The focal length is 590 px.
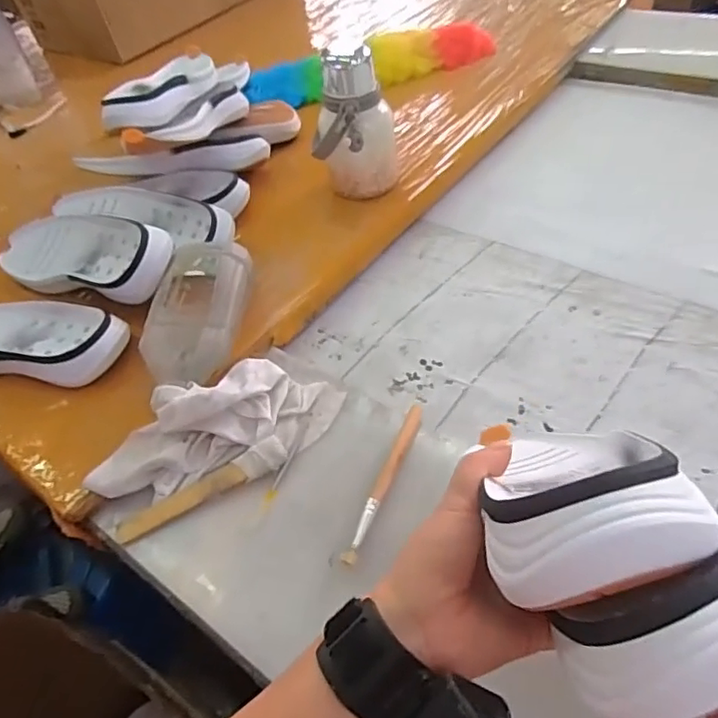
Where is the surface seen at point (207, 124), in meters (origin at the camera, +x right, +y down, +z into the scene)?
(-0.213, -0.332, 0.854)

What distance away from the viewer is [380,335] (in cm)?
71.4

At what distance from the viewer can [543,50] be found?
110.1cm

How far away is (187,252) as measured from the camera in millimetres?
695

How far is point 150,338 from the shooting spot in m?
0.620

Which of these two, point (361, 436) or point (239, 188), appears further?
point (239, 188)

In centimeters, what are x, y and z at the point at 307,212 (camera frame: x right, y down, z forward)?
(-7.2, -20.5, 83.6)

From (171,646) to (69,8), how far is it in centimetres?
140.5

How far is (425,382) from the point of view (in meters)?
0.654

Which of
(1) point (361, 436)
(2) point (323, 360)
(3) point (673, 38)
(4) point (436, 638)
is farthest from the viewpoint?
(3) point (673, 38)

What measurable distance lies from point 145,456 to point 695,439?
0.531 metres

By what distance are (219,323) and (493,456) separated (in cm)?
38.4

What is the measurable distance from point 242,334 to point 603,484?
510 millimetres

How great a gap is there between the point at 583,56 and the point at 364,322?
0.756 meters

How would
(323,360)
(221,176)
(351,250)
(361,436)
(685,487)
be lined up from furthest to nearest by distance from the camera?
(221,176) → (351,250) → (323,360) → (361,436) → (685,487)

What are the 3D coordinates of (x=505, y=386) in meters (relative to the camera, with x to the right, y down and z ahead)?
(0.160, 0.030, 0.633)

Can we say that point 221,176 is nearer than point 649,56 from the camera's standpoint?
Yes

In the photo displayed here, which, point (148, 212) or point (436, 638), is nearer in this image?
point (436, 638)

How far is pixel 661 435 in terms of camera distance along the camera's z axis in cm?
57.0

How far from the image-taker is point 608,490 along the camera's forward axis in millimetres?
227

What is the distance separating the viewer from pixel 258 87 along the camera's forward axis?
1105 millimetres

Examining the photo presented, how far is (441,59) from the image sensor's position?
1.102 m

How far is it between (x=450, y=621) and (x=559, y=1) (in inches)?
52.77
